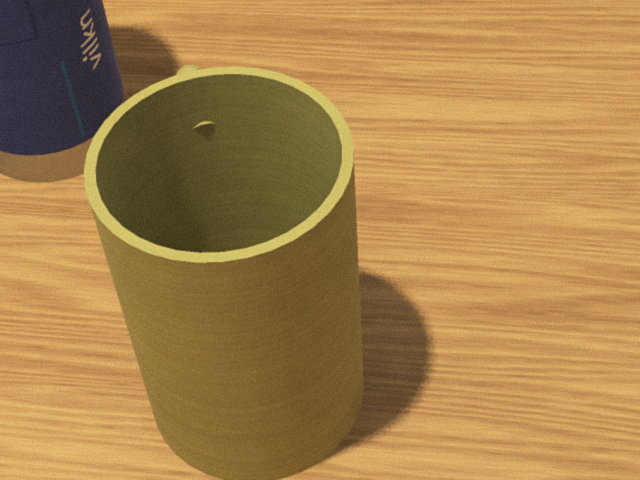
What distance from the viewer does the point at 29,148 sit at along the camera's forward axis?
17.19 inches

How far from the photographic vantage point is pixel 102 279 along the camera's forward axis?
0.419 metres

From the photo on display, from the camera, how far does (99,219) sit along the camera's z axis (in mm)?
292

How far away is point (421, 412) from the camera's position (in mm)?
377

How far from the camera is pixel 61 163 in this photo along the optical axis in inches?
17.50

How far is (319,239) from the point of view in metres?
0.292

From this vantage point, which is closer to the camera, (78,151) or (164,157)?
(164,157)

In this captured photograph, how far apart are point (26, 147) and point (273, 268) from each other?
0.182 m

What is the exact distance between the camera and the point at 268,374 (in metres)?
0.320

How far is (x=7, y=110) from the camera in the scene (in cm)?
42.2

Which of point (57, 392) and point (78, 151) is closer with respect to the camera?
point (57, 392)

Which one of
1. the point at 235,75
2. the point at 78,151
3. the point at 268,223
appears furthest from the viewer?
the point at 78,151

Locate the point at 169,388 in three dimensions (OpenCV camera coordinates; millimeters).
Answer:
(-43, 42, 334)

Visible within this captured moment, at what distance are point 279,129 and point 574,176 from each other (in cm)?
14.8

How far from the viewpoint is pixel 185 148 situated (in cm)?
34.1

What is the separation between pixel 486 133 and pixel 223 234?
0.431 ft

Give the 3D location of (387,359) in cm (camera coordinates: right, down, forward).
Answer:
(2.2, 4.0, 39.0)

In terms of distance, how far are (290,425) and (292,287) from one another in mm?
62

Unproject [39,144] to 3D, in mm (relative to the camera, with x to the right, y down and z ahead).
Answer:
(-104, -35, 435)

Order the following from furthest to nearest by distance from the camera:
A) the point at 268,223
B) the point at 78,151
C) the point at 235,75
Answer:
the point at 78,151 → the point at 268,223 → the point at 235,75

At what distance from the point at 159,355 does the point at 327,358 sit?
0.047m

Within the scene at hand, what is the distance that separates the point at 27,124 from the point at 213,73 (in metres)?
0.129
